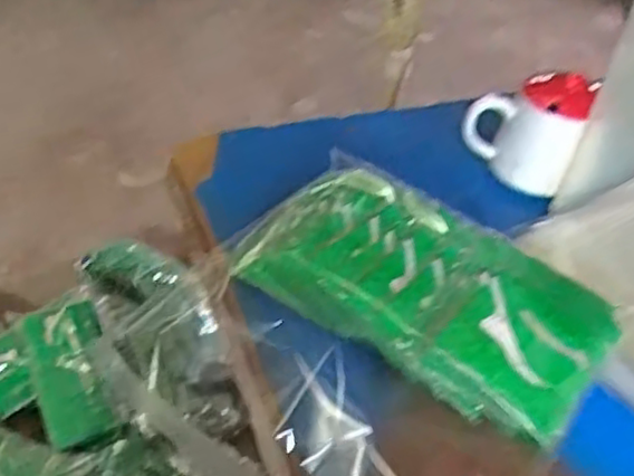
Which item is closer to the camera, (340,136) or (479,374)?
(479,374)

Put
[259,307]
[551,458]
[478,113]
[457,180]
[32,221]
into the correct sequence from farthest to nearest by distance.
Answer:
[32,221], [457,180], [478,113], [259,307], [551,458]

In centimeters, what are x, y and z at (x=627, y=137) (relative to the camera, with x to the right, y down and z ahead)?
(28.0, -9.0, 69.1)

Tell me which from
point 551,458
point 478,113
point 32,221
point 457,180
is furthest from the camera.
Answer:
point 32,221

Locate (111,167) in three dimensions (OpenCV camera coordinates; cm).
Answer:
(-51.8, -17.8, 183.8)

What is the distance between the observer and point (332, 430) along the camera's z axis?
0.498 metres

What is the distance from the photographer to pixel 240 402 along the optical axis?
519 mm

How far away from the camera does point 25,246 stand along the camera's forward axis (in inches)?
65.80

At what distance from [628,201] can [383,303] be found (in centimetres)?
29.0

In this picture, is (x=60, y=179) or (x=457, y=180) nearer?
(x=457, y=180)

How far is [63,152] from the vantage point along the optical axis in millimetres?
1898

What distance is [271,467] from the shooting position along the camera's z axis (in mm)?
500

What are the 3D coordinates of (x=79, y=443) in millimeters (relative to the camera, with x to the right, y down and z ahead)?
(-404, 349, 1227)

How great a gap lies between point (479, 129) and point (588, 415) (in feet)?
0.971

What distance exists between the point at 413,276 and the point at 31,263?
1.286 m

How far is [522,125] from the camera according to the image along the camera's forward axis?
69.8 cm

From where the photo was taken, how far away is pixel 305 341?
0.550 m

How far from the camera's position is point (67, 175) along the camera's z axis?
1.864 metres

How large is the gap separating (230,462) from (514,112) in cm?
40.8

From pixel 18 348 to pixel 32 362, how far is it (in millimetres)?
39

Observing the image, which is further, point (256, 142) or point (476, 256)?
point (256, 142)

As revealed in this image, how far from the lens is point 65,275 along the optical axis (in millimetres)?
1612

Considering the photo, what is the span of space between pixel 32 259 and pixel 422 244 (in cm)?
127.4
